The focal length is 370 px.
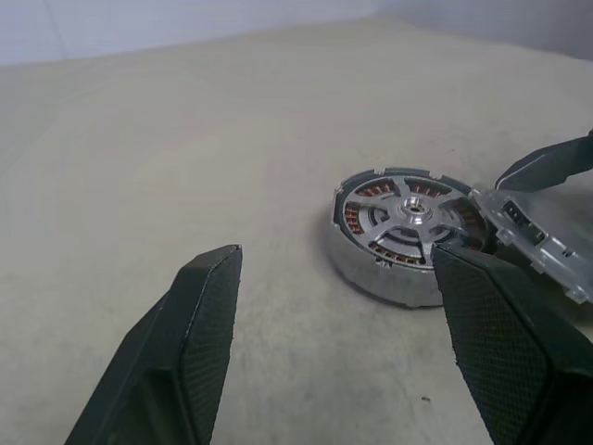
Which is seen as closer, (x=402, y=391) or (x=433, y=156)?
(x=402, y=391)

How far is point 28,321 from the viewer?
167 mm

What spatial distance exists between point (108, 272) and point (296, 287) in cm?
9.9

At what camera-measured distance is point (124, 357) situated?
0.062m

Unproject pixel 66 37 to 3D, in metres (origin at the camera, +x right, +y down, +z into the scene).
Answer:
(-0.349, -0.283, 0.544)

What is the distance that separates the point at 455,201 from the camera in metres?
0.201

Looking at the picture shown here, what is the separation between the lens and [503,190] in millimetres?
196

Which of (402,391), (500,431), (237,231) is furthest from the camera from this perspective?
(237,231)

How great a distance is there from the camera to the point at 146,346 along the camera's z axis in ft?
0.204

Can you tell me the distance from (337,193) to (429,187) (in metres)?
0.056

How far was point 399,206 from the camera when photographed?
0.199m

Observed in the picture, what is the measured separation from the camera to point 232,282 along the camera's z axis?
0.091 metres

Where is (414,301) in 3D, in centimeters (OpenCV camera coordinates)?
(5.6, 3.7, 17.3)

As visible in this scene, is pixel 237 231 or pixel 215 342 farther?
pixel 237 231

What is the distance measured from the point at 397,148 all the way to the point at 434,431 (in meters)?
0.222

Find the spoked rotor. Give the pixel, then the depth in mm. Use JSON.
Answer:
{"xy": [409, 209], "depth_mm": 196}

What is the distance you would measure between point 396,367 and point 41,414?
138 millimetres

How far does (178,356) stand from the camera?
0.061 meters
